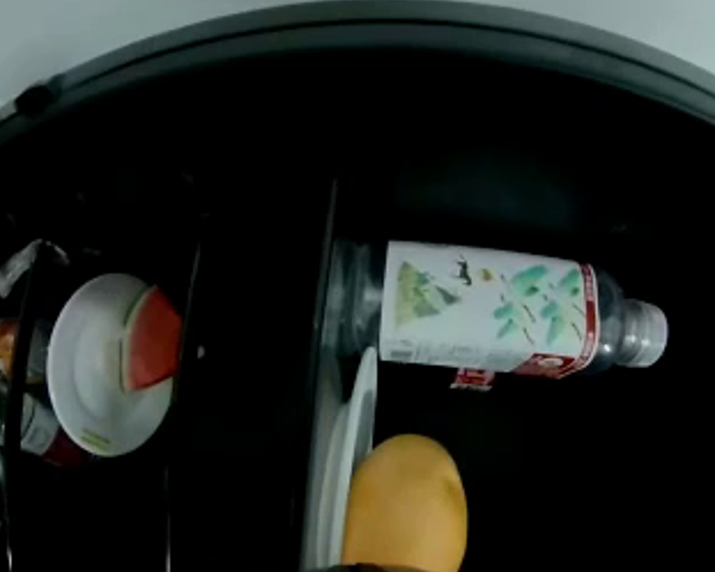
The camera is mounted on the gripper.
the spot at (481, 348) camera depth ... 16.4 centimetres
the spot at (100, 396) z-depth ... 22.7 centimetres
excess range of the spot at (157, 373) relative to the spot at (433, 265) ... 8.9 centimetres
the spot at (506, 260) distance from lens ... 17.3 centimetres
